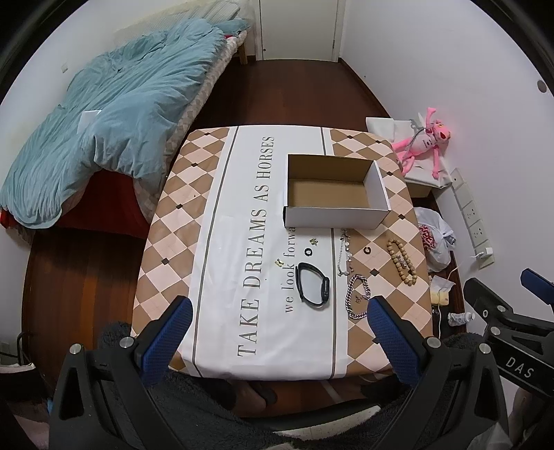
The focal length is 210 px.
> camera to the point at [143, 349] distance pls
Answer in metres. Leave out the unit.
0.062
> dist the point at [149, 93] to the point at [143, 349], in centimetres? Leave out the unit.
63.6
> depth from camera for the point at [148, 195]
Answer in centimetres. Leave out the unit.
48.3
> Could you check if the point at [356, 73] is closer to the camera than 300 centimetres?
Yep
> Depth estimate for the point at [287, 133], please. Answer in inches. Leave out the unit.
20.0
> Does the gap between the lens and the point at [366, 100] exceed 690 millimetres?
Yep
